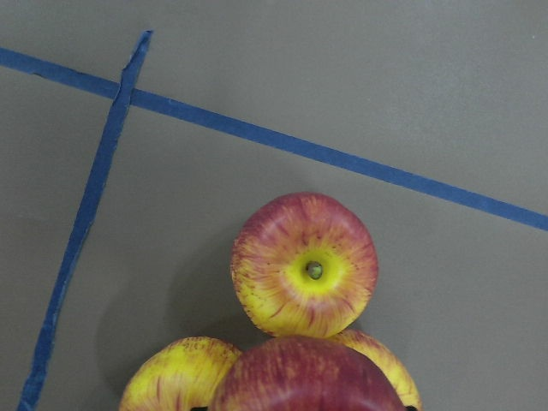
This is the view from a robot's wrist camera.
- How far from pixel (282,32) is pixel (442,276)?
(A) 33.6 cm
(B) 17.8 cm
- B
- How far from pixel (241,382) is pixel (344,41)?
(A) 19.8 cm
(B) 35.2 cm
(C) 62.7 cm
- A
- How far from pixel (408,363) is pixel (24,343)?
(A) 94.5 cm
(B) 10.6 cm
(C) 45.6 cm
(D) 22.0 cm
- D
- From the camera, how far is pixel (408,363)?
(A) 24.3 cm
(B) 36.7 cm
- A
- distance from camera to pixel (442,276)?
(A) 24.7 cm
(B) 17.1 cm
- A
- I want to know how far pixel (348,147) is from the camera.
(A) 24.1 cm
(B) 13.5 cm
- A
